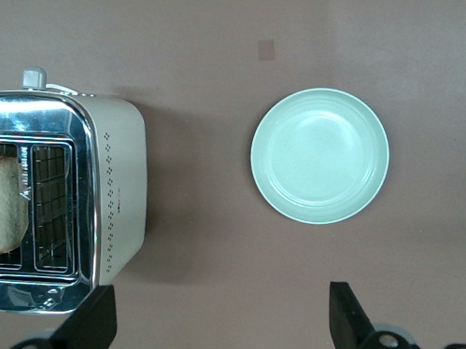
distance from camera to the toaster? 428 mm
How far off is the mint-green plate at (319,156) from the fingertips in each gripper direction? 118 mm right, 27 mm up, 383 mm forward
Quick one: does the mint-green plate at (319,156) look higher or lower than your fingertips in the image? higher
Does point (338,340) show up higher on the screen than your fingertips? no
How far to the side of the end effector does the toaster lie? 147 mm left
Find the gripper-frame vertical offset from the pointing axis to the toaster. 9 mm up
